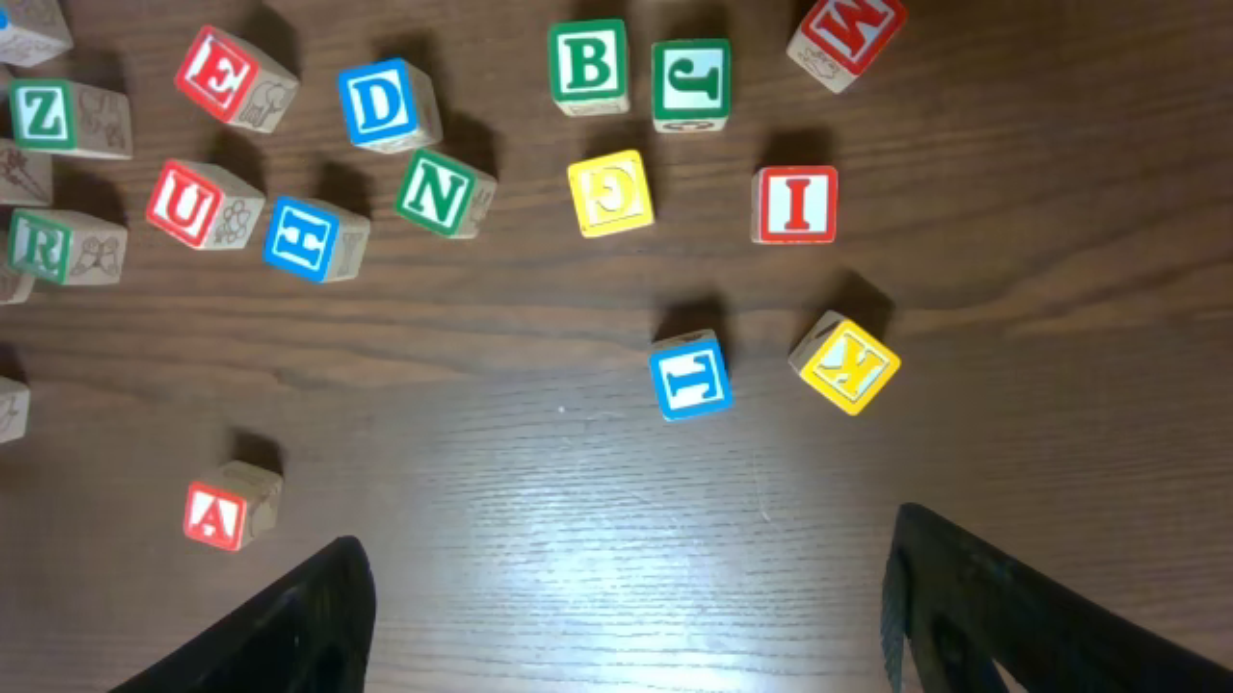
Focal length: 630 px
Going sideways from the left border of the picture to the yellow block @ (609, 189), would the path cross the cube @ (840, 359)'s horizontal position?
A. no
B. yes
A
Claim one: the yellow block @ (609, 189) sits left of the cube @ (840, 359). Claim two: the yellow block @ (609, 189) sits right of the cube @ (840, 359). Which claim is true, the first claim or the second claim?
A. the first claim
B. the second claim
A
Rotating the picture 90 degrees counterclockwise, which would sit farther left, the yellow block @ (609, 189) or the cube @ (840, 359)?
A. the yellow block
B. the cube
A
